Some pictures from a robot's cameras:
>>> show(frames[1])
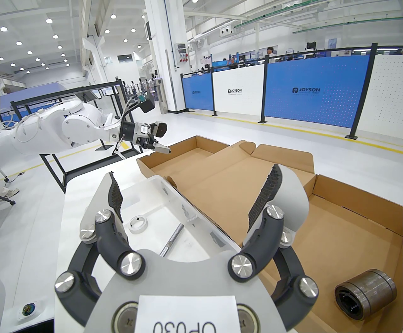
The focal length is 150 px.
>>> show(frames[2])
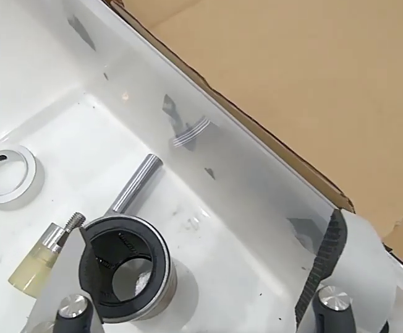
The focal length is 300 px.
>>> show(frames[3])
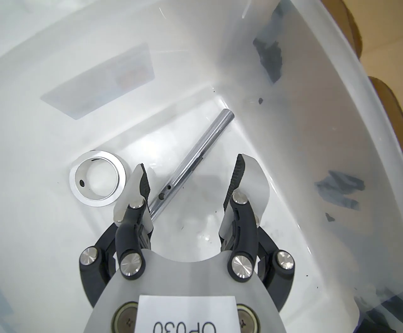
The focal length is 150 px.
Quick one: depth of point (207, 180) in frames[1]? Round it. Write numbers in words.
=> forty-six centimetres
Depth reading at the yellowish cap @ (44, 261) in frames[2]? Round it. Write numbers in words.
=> twenty centimetres
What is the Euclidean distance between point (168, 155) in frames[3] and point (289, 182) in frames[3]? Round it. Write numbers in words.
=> eleven centimetres
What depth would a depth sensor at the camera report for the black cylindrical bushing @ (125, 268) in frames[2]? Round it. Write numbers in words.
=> nineteen centimetres
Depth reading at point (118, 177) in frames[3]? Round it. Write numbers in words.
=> fourteen centimetres
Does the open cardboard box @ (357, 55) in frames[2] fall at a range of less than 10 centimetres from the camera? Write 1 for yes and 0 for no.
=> 0
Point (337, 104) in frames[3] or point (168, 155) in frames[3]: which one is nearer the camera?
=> point (337, 104) in frames[3]
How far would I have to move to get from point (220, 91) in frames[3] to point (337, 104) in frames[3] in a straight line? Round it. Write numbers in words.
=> ten centimetres
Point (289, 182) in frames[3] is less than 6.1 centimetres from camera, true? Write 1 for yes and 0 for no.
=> 0
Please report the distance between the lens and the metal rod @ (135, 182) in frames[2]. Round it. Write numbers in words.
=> twenty-three centimetres
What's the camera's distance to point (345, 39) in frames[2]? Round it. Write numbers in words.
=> twenty-three centimetres
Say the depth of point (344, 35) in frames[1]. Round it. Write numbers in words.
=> two hundred seventy-three centimetres
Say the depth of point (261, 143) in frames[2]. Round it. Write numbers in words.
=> thirteen centimetres
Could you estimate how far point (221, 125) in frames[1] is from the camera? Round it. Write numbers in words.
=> three hundred twenty-eight centimetres
